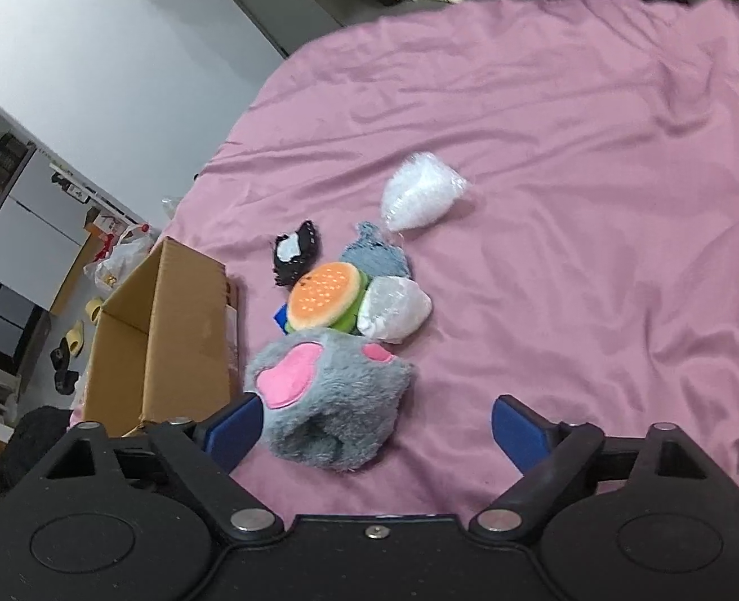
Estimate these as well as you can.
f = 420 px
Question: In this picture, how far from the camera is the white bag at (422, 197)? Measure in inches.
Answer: About 11.4 inches.

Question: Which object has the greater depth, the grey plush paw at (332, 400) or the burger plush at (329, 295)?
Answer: The burger plush.

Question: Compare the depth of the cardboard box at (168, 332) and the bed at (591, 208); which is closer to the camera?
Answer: The bed.

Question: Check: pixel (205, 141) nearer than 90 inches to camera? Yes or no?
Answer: Yes.

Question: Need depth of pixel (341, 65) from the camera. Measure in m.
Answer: About 0.540 meters.

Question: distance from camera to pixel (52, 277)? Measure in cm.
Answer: About 205.7 centimeters.

